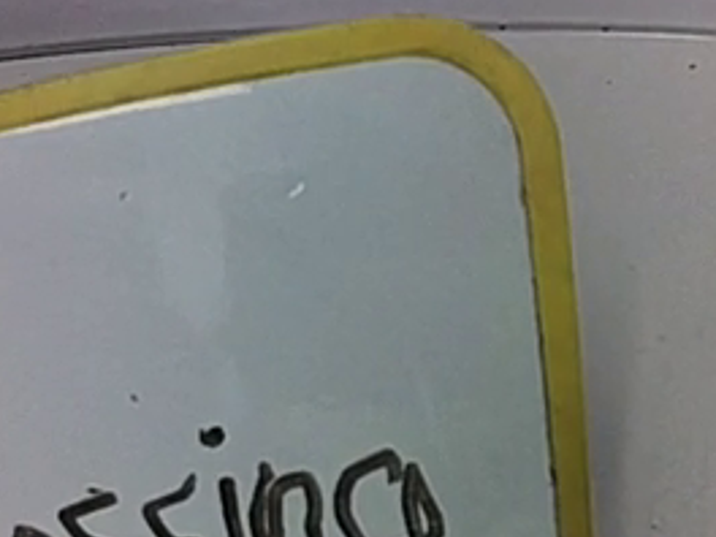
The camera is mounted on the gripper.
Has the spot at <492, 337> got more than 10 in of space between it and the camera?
Nope.
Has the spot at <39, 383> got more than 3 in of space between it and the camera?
Yep.
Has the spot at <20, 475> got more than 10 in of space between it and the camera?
Nope.
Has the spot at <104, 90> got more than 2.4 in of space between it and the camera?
Yep.
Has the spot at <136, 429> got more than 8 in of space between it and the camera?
Nope.
